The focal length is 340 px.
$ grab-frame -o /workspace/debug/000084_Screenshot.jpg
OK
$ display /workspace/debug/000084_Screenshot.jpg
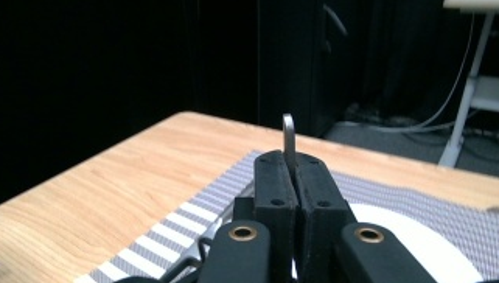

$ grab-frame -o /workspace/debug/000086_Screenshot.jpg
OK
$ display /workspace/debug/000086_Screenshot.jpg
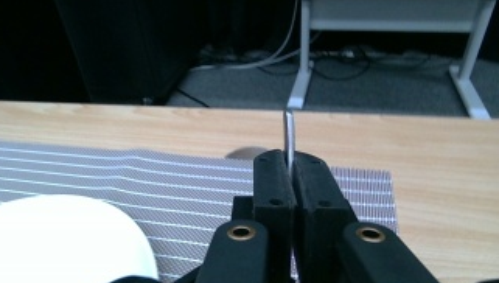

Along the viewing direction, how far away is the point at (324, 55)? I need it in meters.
1.90 meters
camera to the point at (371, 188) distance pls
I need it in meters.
0.25 meters
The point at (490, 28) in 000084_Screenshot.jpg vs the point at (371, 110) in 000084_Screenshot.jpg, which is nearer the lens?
the point at (490, 28) in 000084_Screenshot.jpg
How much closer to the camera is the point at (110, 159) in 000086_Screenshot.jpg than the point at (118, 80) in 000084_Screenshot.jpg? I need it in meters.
1.07 meters
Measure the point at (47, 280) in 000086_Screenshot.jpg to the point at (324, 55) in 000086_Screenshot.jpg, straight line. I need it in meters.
1.87 meters
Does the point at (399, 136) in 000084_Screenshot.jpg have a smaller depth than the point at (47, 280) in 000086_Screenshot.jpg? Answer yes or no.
no
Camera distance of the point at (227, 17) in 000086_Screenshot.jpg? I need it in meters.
1.92 meters
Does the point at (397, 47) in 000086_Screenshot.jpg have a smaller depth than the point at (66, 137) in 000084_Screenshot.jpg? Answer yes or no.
no
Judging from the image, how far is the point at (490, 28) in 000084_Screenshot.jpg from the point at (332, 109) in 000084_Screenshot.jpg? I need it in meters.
0.77 meters
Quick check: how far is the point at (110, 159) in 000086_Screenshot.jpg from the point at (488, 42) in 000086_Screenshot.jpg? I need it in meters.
1.94 meters
